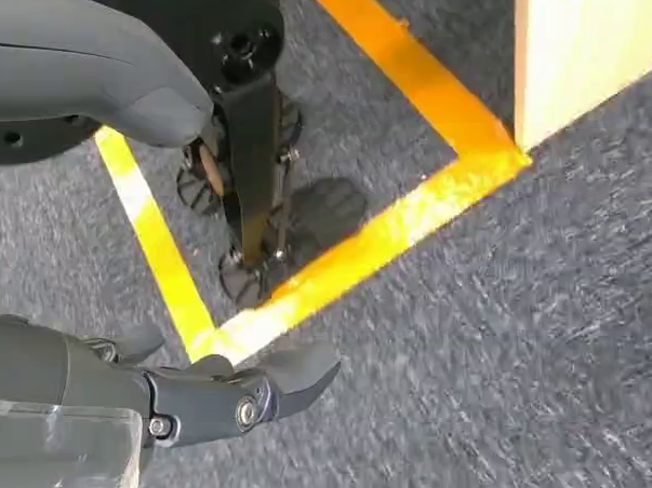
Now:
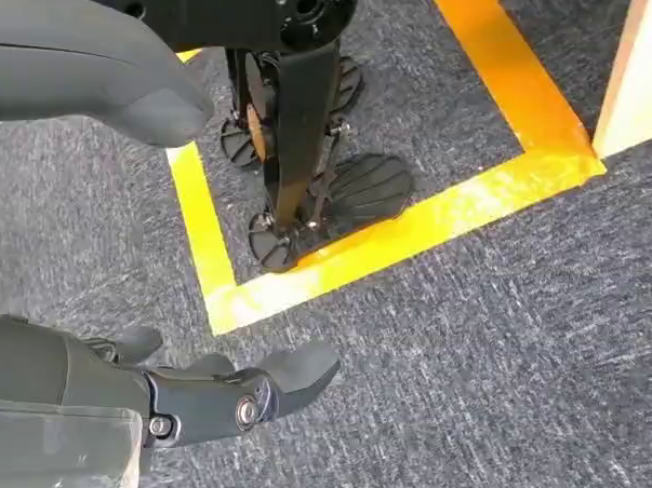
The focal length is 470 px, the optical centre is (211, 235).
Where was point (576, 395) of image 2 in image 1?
[557, 373]
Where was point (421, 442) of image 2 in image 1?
[424, 450]
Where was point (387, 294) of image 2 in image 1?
[362, 309]
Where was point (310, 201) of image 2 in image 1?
[273, 233]
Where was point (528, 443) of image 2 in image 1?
[524, 429]
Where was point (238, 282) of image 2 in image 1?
[216, 325]
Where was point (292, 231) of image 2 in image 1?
[261, 264]
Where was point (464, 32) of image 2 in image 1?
[383, 60]
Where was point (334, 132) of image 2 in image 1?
[284, 159]
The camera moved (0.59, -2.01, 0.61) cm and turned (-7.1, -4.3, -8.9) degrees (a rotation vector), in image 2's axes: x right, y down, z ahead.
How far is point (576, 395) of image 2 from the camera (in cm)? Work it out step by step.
Match in image 1: (557, 373)
Lens distortion: small
With the camera's turn undone = (557, 373) rotated by (7.1, 4.3, 8.9) degrees = (578, 373)
Disparity in y = 373 - 395 = -22 px
Pixels from centre = 373 - 235 = 138 px
Depth = (focal length · move down - pixels from centre · move ahead) / disparity = (470 · (-2.01) - 138 · 0.61) / (-22) = (-944.7 - 84.18) / (-22) = -1028.88 / (-22) = 46.8 cm
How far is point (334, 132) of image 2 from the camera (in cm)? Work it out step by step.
Match in image 1: (284, 159)
Lens distortion: small
With the camera's turn undone = (284, 159) rotated by (7.1, 4.3, 8.9) degrees = (339, 112)
Disparity in y = 112 - 132 = -20 px
Pixels from centre = 112 - 235 = -123 px
Depth = (focal length · move down - pixels from centre · move ahead) / disparity = (470 · (-2.01) - (-123) · 0.61) / (-20) = (-944.7 - (-75.03)) / (-20) = -869.67 / (-20) = 43.5 cm
